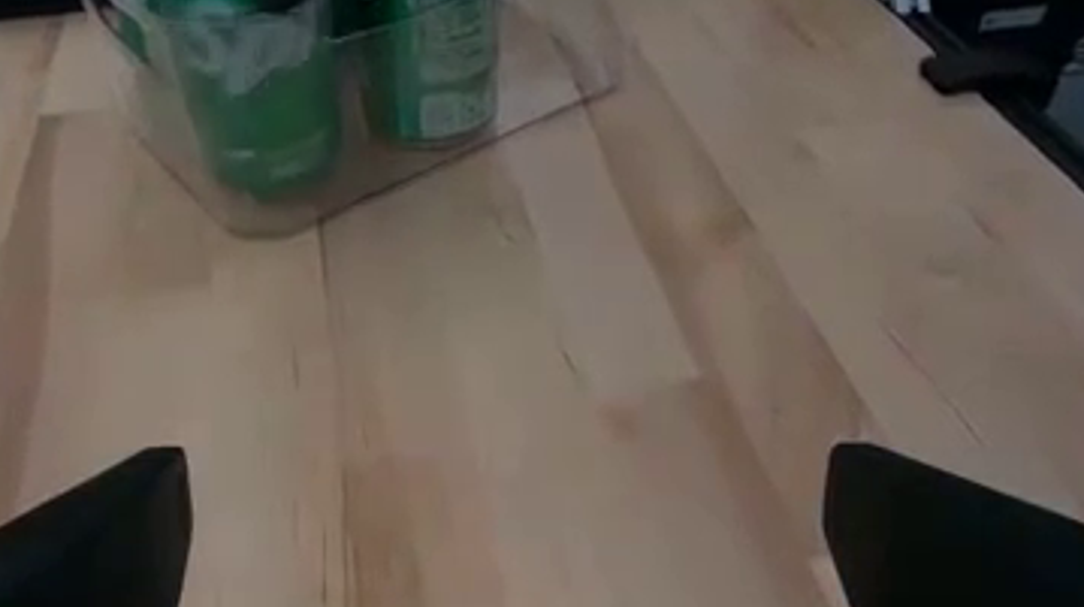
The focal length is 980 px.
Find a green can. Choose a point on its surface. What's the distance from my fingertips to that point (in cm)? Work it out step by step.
Where the fingertips would meet: pixel (499, 494), depth ≈ 11.0 cm
Green can: pixel (252, 55), depth ≈ 35.6 cm
Forward = object depth - fingertip depth = 35.6 - 11.0 = 24.6 cm
Right of the fingertips ≈ -6.7 cm
Down from the fingertips ≈ -11.6 cm
Straight-line distance = √(forward² + right² + down²) = √(24.6² + (-6.7)² + (-11.6)²) = 28.0 cm
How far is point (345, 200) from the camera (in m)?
0.441
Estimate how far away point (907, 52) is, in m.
0.516
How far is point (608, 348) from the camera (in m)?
0.369
